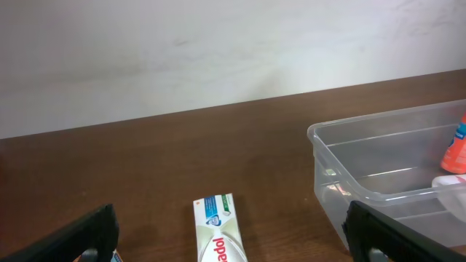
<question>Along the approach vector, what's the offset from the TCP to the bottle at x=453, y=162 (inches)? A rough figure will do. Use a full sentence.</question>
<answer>Depth-wise, along the approach, the bottle at x=453, y=162 lies in front of the fingers by 8 in.</answer>
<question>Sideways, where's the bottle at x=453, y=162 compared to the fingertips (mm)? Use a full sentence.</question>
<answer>With respect to the gripper tips, the lateral displacement of the bottle at x=453, y=162 is 297 mm right.</answer>
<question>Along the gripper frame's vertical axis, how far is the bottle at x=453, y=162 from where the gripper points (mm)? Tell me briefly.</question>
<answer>Go 104 mm down.</answer>
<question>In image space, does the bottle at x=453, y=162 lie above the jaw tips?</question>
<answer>Yes.</answer>
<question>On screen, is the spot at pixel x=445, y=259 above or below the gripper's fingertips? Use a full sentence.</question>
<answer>The spot at pixel x=445, y=259 appears below the gripper's fingertips in the photo.</answer>
